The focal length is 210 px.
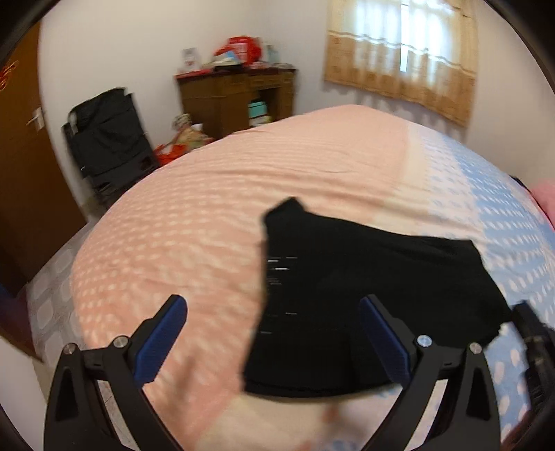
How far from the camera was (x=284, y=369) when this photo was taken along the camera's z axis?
120mm

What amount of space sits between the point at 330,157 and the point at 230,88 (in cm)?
146.6

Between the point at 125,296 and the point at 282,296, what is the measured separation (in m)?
0.152

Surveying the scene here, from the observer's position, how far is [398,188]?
33.7cm

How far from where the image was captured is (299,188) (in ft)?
0.981

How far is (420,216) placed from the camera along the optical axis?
11.15 inches

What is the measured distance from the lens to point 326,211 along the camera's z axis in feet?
0.885

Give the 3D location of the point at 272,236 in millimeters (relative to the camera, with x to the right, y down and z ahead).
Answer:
(1, 0, 184)

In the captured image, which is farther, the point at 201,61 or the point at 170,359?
the point at 201,61

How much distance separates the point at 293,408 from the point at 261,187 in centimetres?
26.5

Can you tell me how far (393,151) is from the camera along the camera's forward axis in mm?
484

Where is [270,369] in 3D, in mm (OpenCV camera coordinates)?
(-1, 89, 121)

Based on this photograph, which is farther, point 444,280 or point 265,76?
point 265,76

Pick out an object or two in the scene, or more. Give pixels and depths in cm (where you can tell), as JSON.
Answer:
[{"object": "bed", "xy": [208, 194], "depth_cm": 27.9}, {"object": "curtained window", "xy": [399, 59]}, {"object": "black pants", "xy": [347, 295], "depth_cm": 14.9}, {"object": "brown door", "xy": [21, 156]}, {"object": "black bag", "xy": [108, 139], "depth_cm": 105.4}, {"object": "cluttered wooden desk", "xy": [236, 94], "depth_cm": 143.3}]

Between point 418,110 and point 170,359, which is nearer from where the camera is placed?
point 170,359

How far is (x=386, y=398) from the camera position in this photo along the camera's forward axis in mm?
114

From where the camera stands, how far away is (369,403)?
113 mm

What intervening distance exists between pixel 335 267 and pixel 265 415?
126 mm
